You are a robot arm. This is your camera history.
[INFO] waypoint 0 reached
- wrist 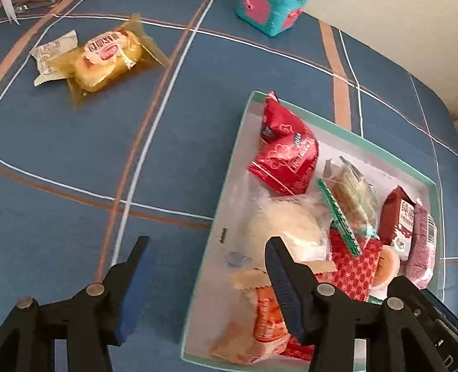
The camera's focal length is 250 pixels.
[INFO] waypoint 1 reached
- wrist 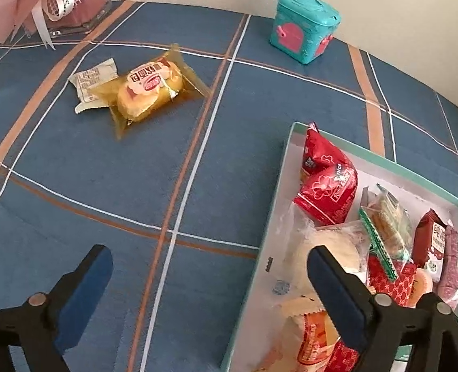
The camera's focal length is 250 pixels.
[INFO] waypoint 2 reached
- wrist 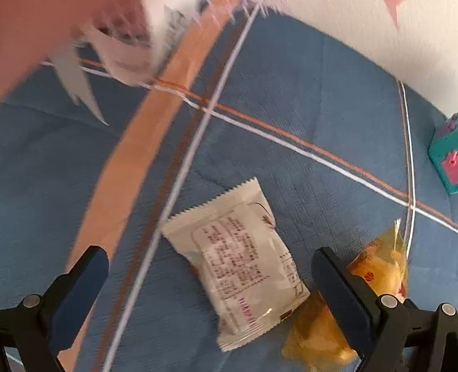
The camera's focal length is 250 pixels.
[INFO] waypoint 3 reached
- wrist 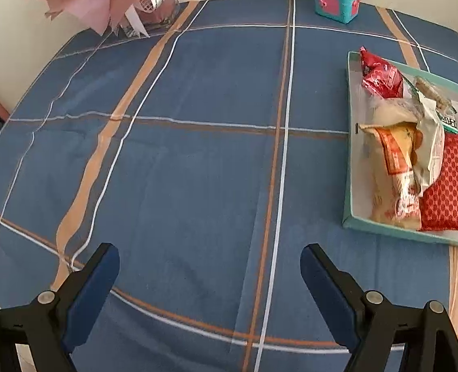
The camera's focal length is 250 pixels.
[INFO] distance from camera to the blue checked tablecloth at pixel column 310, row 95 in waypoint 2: 18.7 cm
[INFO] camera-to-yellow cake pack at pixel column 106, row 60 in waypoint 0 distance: 18.2 cm
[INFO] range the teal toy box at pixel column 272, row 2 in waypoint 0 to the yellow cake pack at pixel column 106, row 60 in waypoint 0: 21.8 cm
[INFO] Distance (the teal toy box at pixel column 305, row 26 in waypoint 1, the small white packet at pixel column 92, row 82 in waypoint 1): 27.2 cm
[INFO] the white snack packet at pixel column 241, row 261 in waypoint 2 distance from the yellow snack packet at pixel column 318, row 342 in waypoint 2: 6.9 cm
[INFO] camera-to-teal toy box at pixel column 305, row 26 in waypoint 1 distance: 26.4 cm
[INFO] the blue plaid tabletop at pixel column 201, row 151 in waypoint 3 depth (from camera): 26.6 cm
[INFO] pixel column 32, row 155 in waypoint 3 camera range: 32.2 cm
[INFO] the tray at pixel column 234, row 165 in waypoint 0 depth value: 18.7 cm
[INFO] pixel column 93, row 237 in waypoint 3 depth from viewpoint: 23.9 cm
